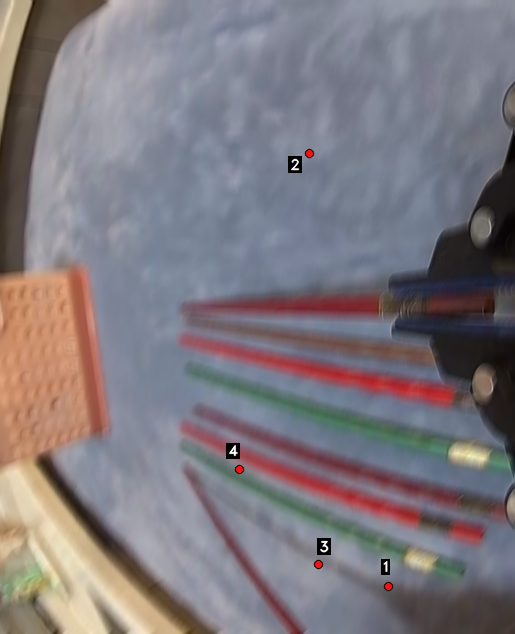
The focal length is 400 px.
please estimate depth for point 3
25.6 centimeters, roughly.
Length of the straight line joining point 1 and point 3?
I get 5.8 centimeters.
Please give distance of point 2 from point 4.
Around 22.6 centimeters, point to point.
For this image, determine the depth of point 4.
Roughly 28.8 centimeters.
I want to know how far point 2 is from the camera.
21.0 centimeters from the camera.
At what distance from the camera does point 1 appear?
Close to 21.9 centimeters.
